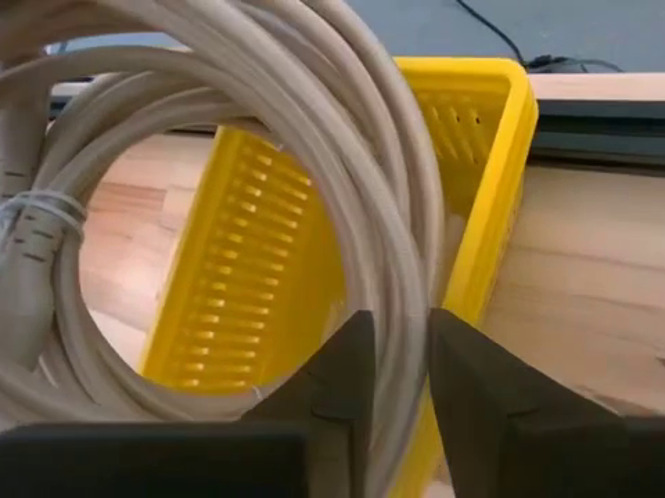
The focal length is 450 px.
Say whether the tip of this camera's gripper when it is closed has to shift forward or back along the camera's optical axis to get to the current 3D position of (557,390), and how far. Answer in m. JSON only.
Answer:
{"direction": "back", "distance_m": 0.043}

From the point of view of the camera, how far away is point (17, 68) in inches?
4.28

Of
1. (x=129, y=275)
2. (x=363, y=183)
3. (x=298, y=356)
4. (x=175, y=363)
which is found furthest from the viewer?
(x=129, y=275)

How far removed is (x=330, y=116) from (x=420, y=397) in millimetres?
70

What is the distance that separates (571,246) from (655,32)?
1089 mm

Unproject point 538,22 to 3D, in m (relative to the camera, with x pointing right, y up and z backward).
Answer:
(0.510, 0.560, -1.078)

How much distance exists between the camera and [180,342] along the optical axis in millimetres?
169

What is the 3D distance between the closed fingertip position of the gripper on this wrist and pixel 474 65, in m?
0.079

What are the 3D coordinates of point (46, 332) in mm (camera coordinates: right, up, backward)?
(-71, -21, -115)

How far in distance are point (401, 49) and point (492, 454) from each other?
4.479ft

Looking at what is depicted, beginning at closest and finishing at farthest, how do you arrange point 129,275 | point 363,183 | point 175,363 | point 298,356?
point 363,183 < point 175,363 < point 298,356 < point 129,275

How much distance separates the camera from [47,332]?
0.116 m

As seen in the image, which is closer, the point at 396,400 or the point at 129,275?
the point at 396,400

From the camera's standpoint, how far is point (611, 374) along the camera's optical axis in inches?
5.92

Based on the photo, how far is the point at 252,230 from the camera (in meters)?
0.182

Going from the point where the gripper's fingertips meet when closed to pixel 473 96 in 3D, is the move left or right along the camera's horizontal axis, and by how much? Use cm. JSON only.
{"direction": "right", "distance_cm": 2.6}

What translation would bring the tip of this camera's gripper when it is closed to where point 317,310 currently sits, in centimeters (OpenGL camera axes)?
(-2.3, -0.9, -9.8)

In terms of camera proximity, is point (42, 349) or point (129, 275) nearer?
point (42, 349)

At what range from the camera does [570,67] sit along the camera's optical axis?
1015mm

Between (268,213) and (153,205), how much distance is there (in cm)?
15.9

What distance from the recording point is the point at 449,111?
0.147 metres

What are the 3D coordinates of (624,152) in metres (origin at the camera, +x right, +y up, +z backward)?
(0.105, 0.035, -0.155)

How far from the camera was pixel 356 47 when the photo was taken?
107 millimetres

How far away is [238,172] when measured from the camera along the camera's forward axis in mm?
174

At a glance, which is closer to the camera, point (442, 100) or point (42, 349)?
point (42, 349)

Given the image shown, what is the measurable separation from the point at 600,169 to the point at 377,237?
0.365 ft

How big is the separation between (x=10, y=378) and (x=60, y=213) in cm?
4.0
